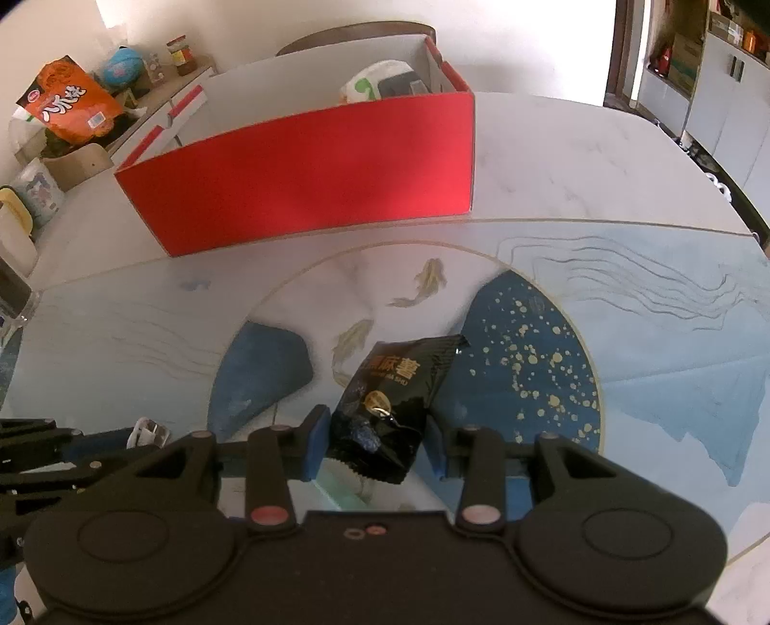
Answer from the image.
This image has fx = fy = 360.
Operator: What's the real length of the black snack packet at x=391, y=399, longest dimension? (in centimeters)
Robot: 6.0 cm.
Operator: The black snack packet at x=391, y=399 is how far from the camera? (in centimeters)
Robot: 13.2 cm.
